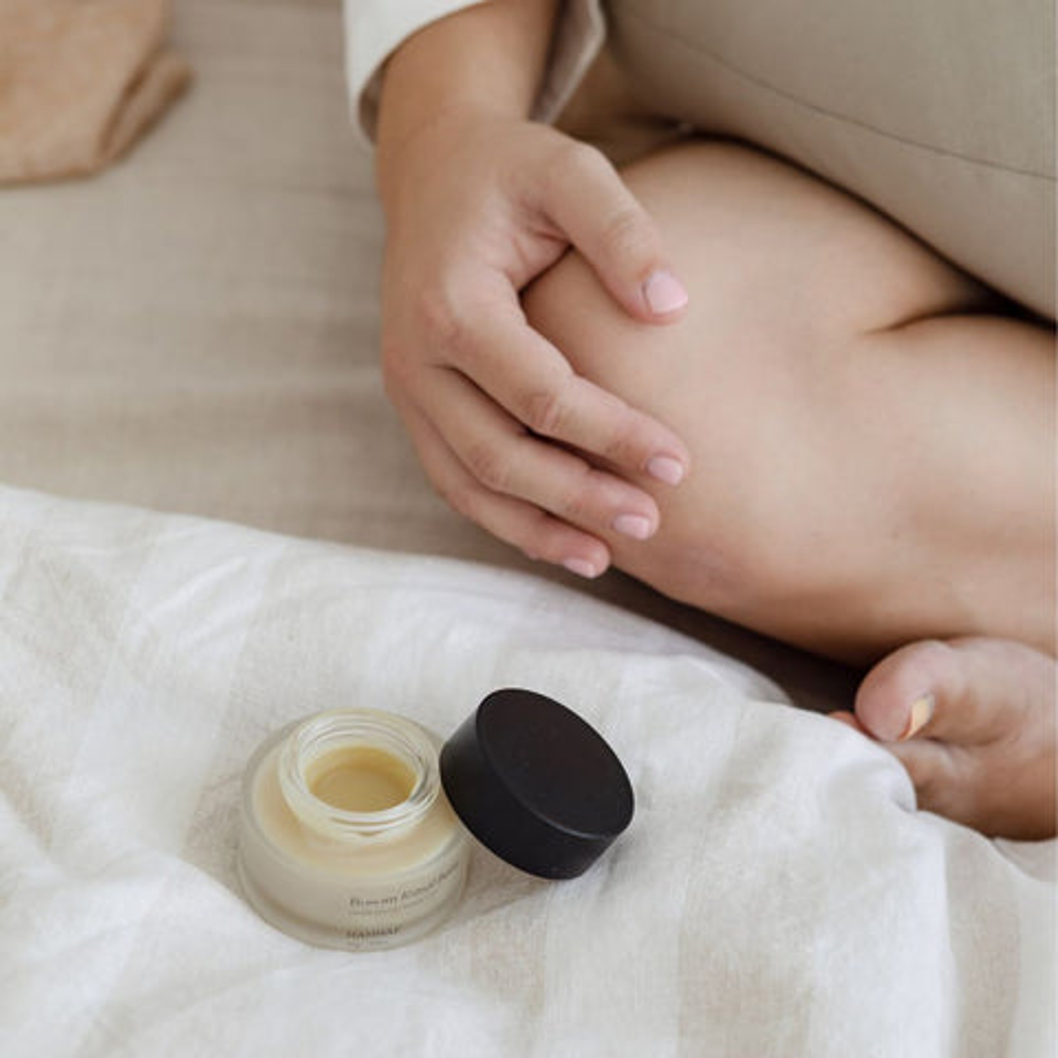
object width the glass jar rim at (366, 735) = 4.2cm
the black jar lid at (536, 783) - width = 5.0cm
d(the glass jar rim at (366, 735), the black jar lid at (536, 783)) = 4.9cm
